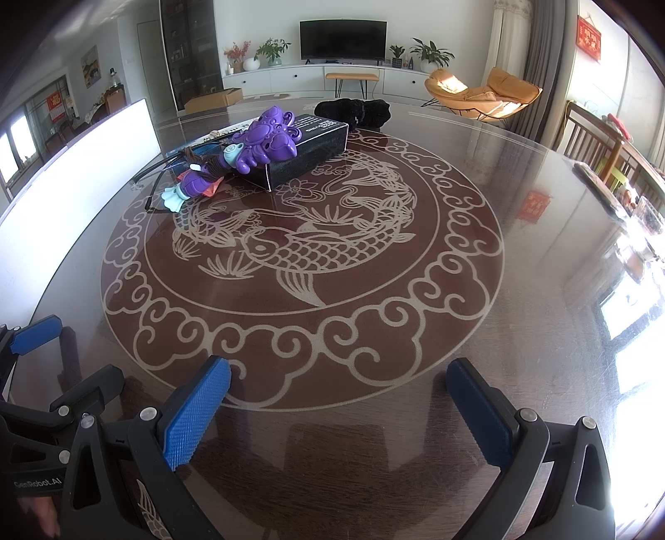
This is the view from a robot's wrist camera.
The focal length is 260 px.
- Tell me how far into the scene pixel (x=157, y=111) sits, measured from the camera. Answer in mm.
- 2292 millimetres.
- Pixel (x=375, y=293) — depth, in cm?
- 14.5 centimetres.
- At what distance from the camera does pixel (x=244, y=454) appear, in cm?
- 9.3 centimetres.
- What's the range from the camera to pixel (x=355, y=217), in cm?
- 18.3 centimetres.
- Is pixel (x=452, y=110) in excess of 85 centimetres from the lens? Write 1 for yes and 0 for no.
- 1
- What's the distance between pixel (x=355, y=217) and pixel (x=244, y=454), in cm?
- 16.5 centimetres.
